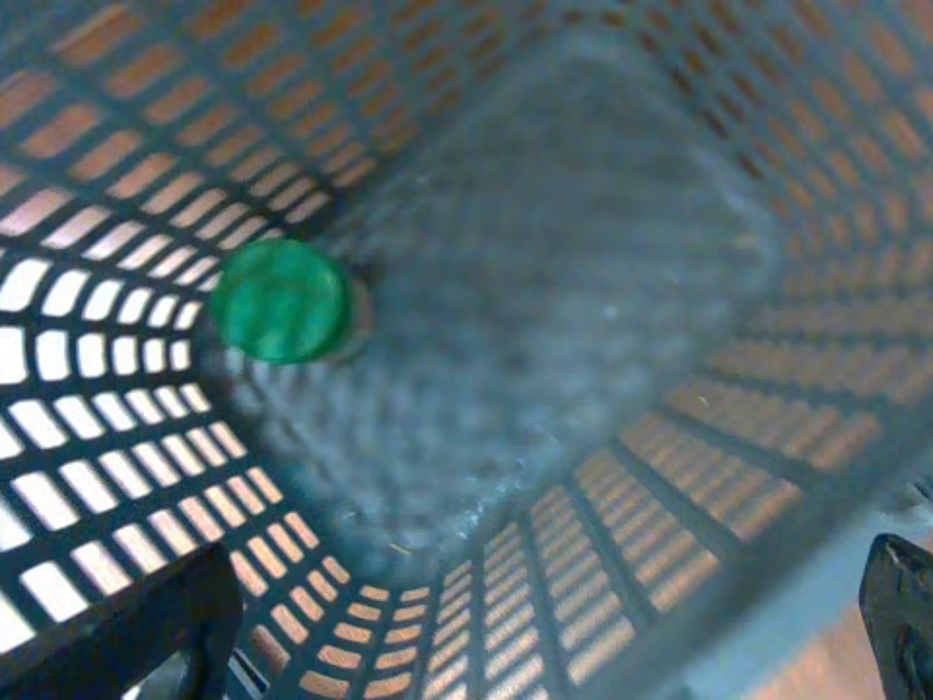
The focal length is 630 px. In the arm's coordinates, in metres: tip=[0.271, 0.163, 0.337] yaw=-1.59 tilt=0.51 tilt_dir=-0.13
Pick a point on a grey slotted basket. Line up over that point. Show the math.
Grey slotted basket: at (94, 135)
Spot straight below the gripper: (523, 426)
Offset right in the picture: about -0.160 m
Offset up in the picture: about 0.117 m
Picture right, in the arm's axes = (cos(yaw), sin(yaw)) = (cos(-1.59), sin(-1.59)) = (-0.019, -1.000)
Picture up, in the arm's axes = (-sin(yaw), cos(yaw)) = (1.000, -0.019)
Move = offset right * picture right + offset up * picture up = -0.160 * (-0.019, -1.000) + 0.117 * (1.000, -0.019) = (0.120, 0.158) m
New position = tip + move = (0.271, 0.163) + (0.120, 0.158) = (0.391, 0.321) m
Distance to move = sqrt(0.120^2 + 0.158^2) = 0.198 m
Lined up before moving (within 0.02 m)? 0.198 >= 0.02, so no
